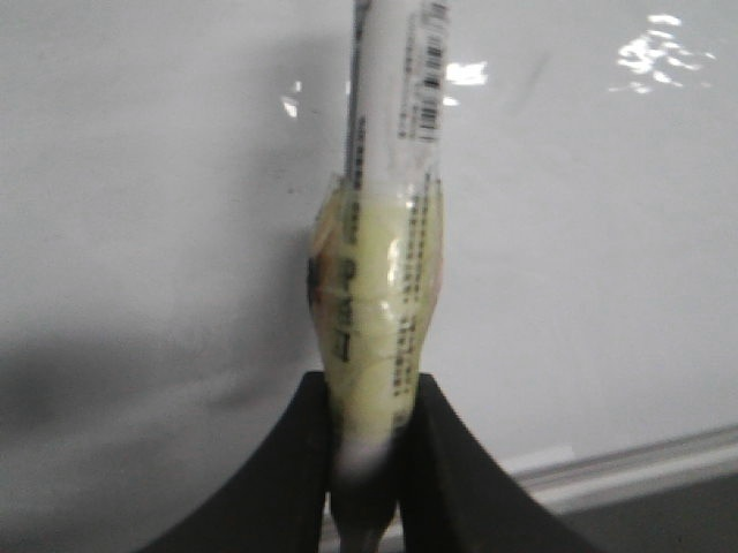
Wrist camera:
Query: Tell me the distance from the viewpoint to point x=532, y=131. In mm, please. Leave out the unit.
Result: 150
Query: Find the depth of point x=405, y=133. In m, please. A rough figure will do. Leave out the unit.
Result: 0.09
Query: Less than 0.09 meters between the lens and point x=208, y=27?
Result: nope
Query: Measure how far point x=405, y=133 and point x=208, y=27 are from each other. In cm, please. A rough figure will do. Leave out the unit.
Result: 7
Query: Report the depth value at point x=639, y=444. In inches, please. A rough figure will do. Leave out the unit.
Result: 8
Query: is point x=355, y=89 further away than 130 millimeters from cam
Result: nope
